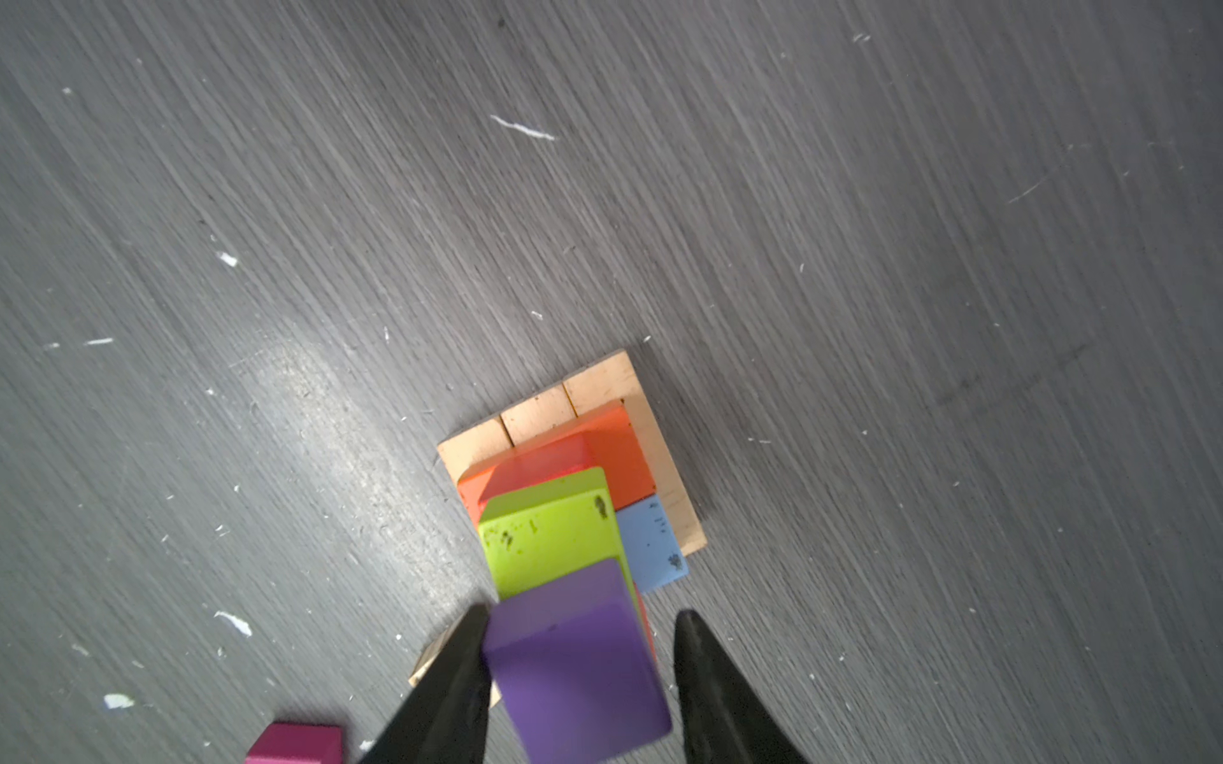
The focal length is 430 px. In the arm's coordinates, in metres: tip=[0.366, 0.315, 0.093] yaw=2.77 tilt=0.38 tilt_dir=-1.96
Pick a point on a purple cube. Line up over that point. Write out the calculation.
Purple cube: pixel (575, 667)
Where the gripper would land: (582, 629)
Gap right in the image ~ -0.002 m
Gap up in the image ~ -0.001 m
Image right, in the arm's axes = (cos(yaw), sin(yaw)) = (cos(2.77), sin(2.77)) = (-0.932, 0.363)
Image up, in the arm's axes = (-sin(yaw), cos(yaw)) = (-0.363, -0.932)
Move = gap right * image right + gap up * image up = -0.002 * (-0.932, 0.363) + (-0.001) * (-0.363, -0.932) = (0.002, 0.000) m
Target = tip + move = (0.366, 0.315) + (0.002, 0.000) = (0.368, 0.315) m
Length of the move = sqrt(0.002**2 + 0.000**2) = 0.002 m
Lined up before the move (within 0.02 m)? 0.002 < 0.02, so yes
